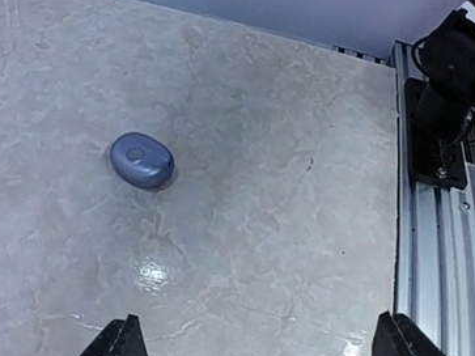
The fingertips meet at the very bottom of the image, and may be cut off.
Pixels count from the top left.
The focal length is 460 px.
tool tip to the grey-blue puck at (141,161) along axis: 11.2 in
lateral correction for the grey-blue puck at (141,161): left
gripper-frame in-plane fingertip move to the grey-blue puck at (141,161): left 3.9 in; down 5.3 in
